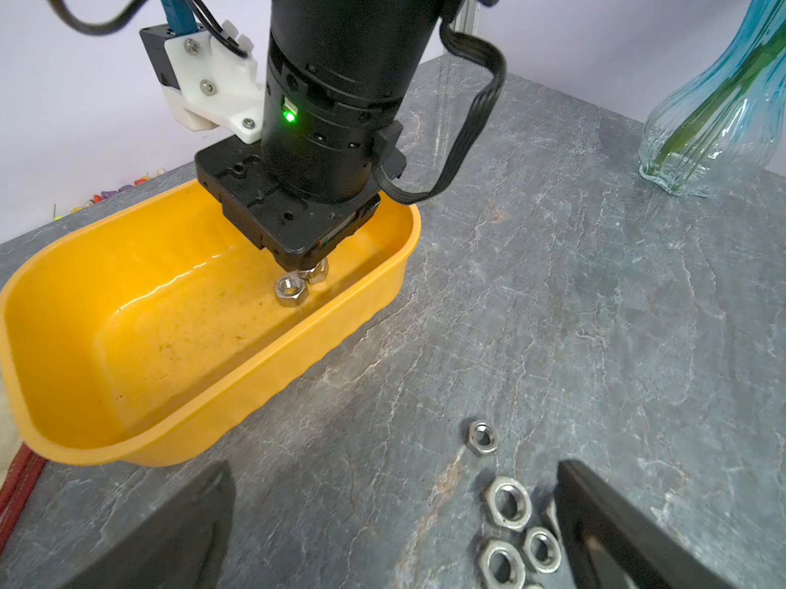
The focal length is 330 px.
**Question:** How big is the sideways gap from the hand to the nut at pixel [509, 489], and which way?
[1] 7 cm to the right
[2] 7 cm to the left
**Answer:** 1

**Question:** how much further does the gripper need to advance to be level with the nut at pixel [509, 489]
[1] 57 cm
[2] 6 cm
[3] 13 cm
[4] 27 cm
**Answer:** 2

**Question:** on the wrist cam picture how far up or down is the nut at pixel [509, 489] from where the fingers aim
[1] 10 cm up
[2] 10 cm down
**Answer:** 2

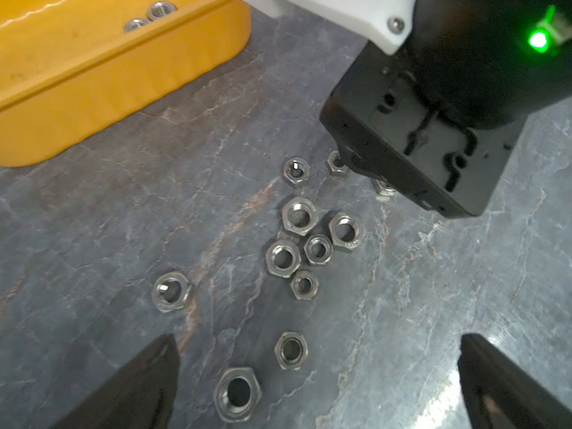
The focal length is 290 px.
**Question:** How big is the sideways gap from the hand to the nut at pixel [238, 394], and which way?
[1] 4 cm to the left
[2] 4 cm to the right
**Answer:** 1

**Question:** how much further does the gripper need to advance to be level with the yellow storage box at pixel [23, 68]
[1] 6 cm
[2] 19 cm
[3] 33 cm
[4] 11 cm
**Answer:** 2

**Question:** on the wrist cam picture how far up or down is the yellow storage box from where the fingers aim
[1] 6 cm up
[2] 6 cm down
**Answer:** 1

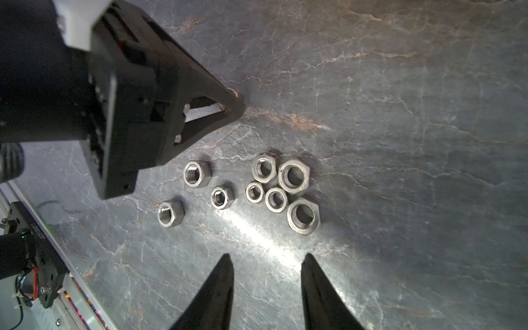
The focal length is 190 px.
**Question:** How big is the sideways gap from the hand to the nut at pixel [303, 222], and which way?
[1] 3 cm to the right
[2] 3 cm to the left
**Answer:** 1

**Question:** how much further does the gripper need to advance to be level with the nut at pixel [303, 222]
[1] 5 cm
[2] 13 cm
[3] 22 cm
[4] 8 cm
**Answer:** 1

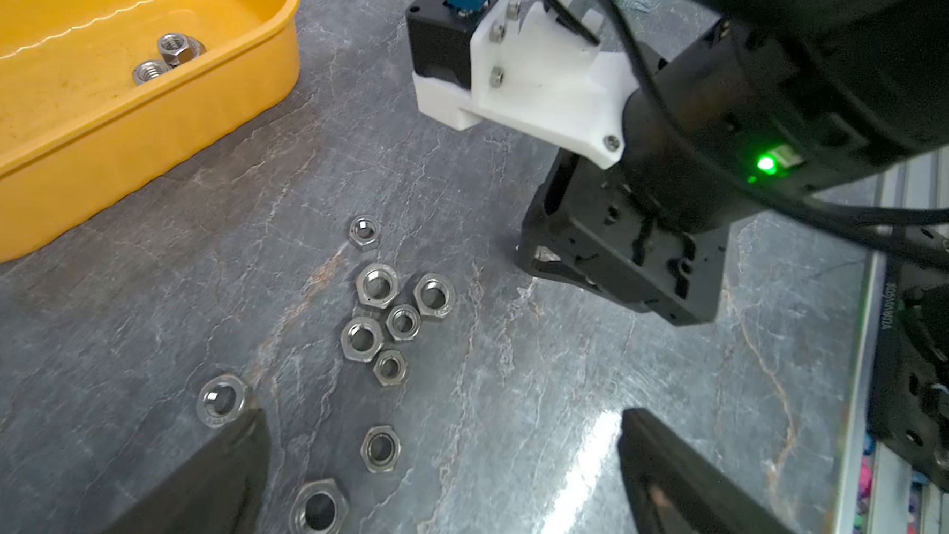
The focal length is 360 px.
**Question:** How big is the sideways gap from the hand to the nut at pixel [318, 505], and which way?
[1] 6 cm to the right
[2] 6 cm to the left
**Answer:** 2

**Question:** how much further does the gripper need to advance to be level with the nut at pixel [318, 505]
[1] 3 cm
[2] 2 cm
[3] 7 cm
[4] 1 cm
**Answer:** 1

